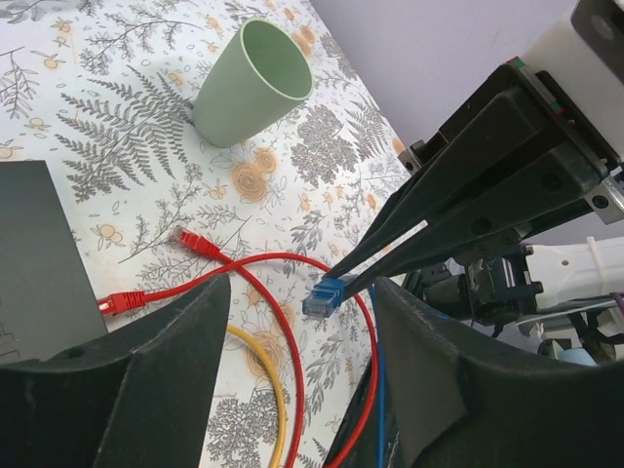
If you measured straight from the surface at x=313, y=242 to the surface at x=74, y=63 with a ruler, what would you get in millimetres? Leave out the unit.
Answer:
273
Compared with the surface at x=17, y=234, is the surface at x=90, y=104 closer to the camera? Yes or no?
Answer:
No
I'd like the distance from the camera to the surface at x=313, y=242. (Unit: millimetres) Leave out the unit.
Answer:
429
